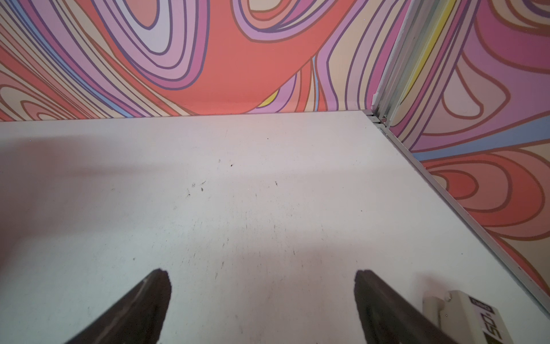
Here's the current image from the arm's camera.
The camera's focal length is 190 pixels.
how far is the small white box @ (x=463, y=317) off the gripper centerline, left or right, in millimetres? right: 130 mm
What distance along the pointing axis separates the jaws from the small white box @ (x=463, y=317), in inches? approximately 0.5 in
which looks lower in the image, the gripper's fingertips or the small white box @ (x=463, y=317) the small white box @ (x=463, y=317)
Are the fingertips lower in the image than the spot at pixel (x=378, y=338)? no
